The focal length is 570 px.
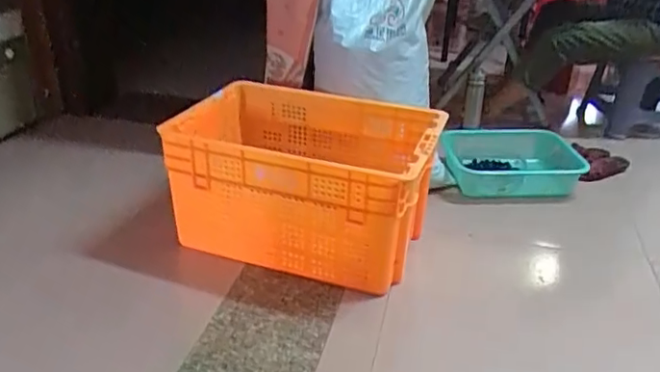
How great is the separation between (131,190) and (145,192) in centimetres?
5.7

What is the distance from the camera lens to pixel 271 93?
5.206ft

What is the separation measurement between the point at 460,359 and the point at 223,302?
3.047 ft

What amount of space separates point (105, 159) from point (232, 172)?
759 millimetres

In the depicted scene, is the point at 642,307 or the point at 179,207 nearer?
the point at 179,207

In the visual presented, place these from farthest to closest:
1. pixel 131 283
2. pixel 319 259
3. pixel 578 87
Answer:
pixel 578 87 > pixel 131 283 > pixel 319 259

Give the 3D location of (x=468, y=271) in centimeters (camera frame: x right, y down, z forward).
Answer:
(42.0, 25.9, 174.4)

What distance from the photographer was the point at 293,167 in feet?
3.94

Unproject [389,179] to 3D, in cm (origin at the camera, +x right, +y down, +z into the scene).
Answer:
(11.7, -1.2, 113.5)

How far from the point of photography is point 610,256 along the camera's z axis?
157.5 centimetres

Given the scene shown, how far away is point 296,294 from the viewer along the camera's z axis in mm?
1332

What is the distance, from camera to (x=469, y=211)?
173.2cm

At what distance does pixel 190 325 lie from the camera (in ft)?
4.55

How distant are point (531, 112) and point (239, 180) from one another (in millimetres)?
1429

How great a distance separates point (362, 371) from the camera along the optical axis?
1.41m

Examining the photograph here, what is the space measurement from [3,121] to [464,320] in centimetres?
161.2

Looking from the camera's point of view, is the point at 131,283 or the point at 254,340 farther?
the point at 131,283

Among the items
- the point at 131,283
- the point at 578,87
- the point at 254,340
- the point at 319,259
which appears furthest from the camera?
the point at 578,87

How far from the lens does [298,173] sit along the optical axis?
1206mm

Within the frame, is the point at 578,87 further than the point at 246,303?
Yes

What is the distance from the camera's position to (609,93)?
8.725 ft

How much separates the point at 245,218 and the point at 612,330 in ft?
3.54

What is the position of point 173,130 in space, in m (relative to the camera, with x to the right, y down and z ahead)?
(-0.347, -0.123, 1.273)
